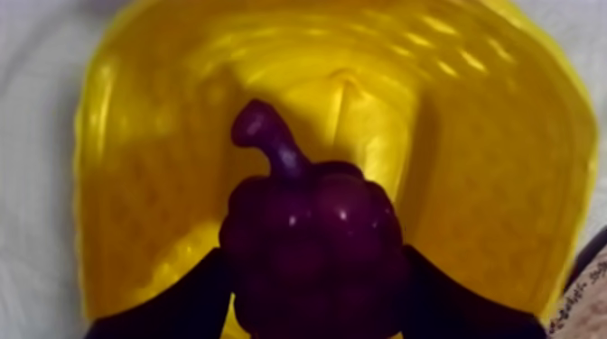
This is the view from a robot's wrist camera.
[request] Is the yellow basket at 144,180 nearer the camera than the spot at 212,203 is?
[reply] Yep.
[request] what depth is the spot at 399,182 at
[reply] Estimated at 20.9 cm.
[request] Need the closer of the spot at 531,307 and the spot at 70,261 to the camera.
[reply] The spot at 531,307 is nearer the lens.
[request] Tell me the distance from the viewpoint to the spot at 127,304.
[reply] Its depth is about 13.0 cm.
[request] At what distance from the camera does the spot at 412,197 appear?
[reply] Estimated at 21.0 cm.
